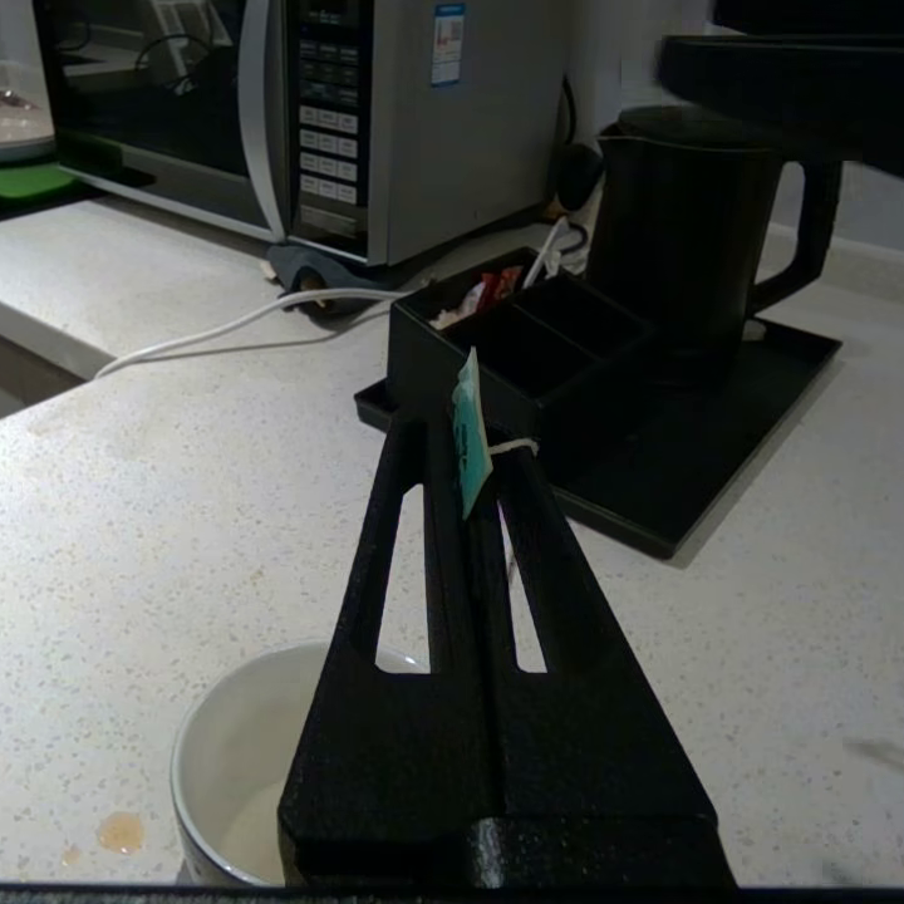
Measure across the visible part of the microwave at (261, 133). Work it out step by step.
Real size ≈ 55.4 cm
Opposite edges: (57, 133), (555, 133)
Size in the image = 555 - 57 = 498 px
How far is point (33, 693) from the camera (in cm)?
37.4
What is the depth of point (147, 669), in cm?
38.8
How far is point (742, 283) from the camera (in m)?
0.606
